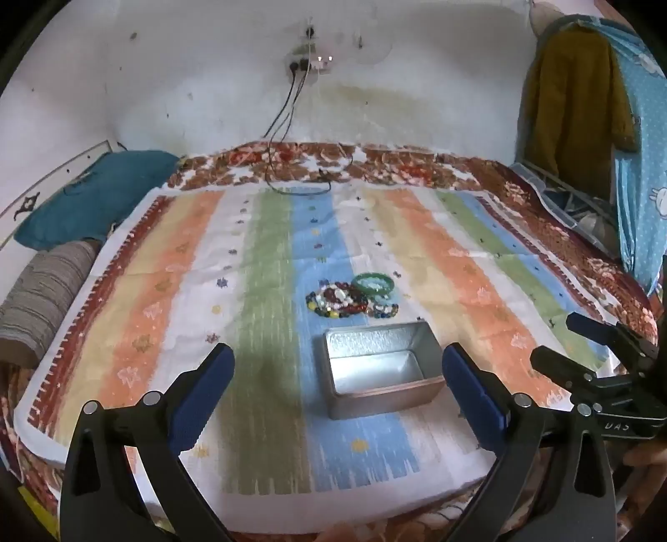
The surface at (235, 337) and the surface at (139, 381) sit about 16.9 centimeters from each other.
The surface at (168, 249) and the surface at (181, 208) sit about 22.0 centimeters from each other.
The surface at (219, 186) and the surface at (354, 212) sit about 47.1 centimeters from each other.
